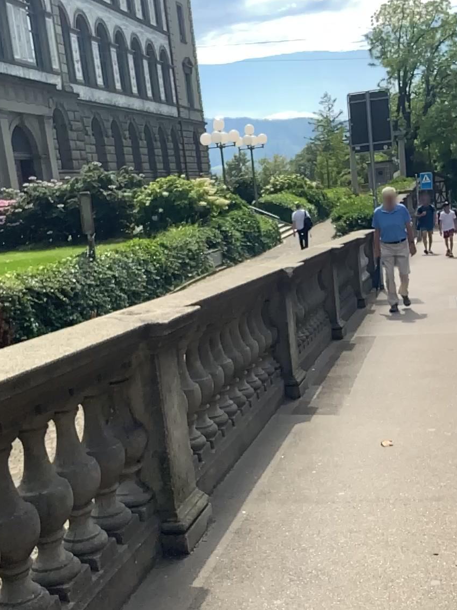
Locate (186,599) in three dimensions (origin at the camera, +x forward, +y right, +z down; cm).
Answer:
(327, -16, 113)

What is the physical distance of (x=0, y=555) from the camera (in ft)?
8.46

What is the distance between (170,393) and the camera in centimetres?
379

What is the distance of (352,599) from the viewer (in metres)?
3.16

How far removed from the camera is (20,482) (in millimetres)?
2825

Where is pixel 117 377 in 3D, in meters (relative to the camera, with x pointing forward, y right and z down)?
(3.49, -0.45, 0.29)

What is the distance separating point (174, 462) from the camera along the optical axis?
3.80 metres

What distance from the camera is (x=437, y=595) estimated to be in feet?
10.3

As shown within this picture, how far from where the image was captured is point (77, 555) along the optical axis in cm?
308

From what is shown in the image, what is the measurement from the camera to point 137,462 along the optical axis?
11.8ft

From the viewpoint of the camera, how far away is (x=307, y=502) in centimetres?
425
